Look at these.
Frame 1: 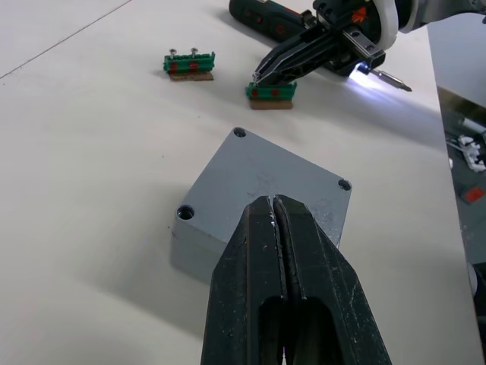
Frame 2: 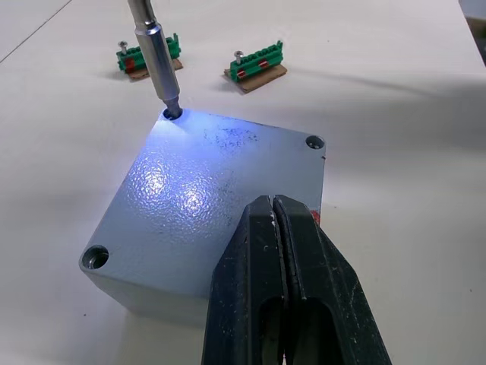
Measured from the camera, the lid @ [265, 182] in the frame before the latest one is 154 millimetres away.
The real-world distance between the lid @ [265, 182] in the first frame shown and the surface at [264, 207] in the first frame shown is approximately 74 millimetres.
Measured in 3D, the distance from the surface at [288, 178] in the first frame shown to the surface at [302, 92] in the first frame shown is 175 millimetres.
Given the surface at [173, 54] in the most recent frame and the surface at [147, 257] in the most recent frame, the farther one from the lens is the surface at [173, 54] in the most recent frame.
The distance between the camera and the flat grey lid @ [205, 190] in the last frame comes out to 106 millimetres.
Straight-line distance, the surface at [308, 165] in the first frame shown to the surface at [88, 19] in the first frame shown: 276 millimetres.
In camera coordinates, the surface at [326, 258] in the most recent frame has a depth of 67 millimetres.
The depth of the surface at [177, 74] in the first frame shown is 275 millimetres.
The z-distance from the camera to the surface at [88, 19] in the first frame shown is 294 millimetres.
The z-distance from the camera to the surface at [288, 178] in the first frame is 157 millimetres.
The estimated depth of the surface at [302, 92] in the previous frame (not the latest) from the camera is 304 millimetres.
